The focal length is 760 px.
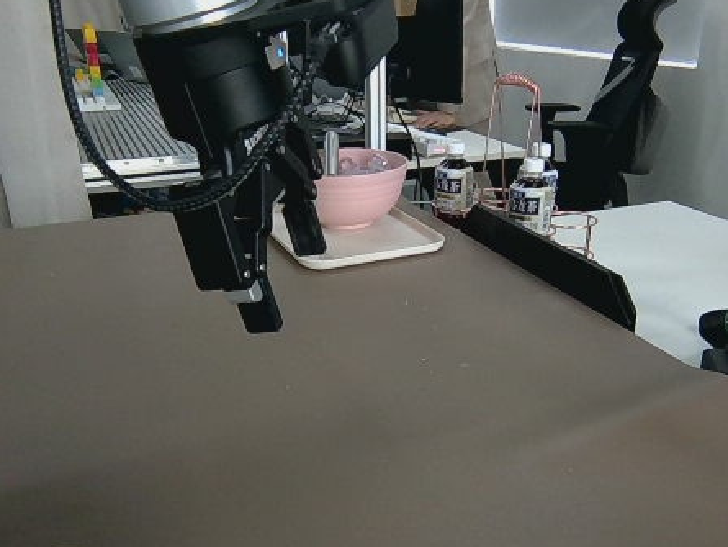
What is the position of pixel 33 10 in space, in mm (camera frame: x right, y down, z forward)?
(-688, -547, 1625)

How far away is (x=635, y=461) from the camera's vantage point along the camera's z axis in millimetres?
586

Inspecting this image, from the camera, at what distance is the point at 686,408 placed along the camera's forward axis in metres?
0.657

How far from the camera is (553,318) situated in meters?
0.849

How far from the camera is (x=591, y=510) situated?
20.98 inches

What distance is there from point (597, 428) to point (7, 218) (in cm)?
150.4

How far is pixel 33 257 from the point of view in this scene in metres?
1.081

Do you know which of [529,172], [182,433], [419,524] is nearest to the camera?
[419,524]

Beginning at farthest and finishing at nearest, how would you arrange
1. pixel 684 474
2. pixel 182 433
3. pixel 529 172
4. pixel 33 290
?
pixel 529 172 > pixel 33 290 > pixel 182 433 > pixel 684 474

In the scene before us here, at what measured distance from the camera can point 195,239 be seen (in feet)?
1.298

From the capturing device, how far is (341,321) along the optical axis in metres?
0.853

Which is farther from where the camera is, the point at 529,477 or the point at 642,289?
the point at 642,289

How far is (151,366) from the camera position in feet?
2.510

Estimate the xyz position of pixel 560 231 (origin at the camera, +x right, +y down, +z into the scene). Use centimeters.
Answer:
(32.6, -6.9, 124.8)

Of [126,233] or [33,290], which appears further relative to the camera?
[126,233]

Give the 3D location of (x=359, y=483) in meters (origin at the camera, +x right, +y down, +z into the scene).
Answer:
(-0.004, 0.160, 0.572)

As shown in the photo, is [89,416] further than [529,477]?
Yes

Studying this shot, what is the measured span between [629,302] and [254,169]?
1.866 feet

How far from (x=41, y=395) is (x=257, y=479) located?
0.258 m

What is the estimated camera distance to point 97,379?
74.2 cm

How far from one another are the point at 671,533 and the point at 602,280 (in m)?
0.395

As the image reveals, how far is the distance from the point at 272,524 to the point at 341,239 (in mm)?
632

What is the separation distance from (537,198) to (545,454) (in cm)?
56.9
